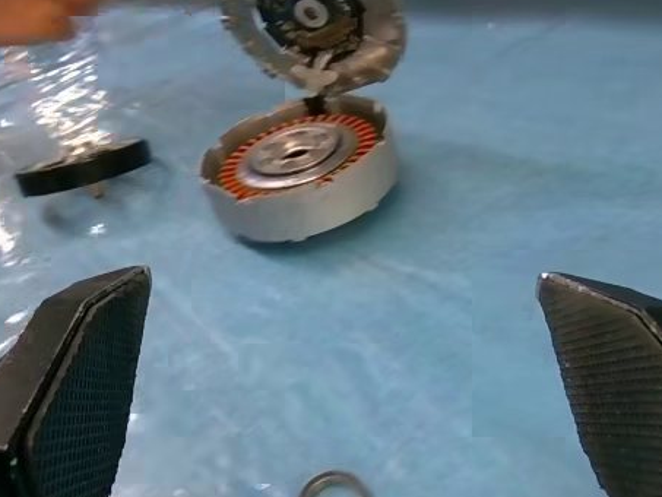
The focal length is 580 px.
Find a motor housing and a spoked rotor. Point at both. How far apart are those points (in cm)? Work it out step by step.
Motor housing: at (300, 173), depth: about 26.6 cm
Spoked rotor: at (85, 164), depth: about 34.9 cm
Offset in the image plane: about 12.7 cm
Depth offset = 34.9 - 26.6 = 8.3 cm
Straight-line distance = sqrt(offset in the image plane^2 + depth offset^2) = sqrt(12.7^2 + 8.3^2) = 15.2 cm
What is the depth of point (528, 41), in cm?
37.8
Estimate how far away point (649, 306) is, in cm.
7.9
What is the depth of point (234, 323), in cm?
23.5
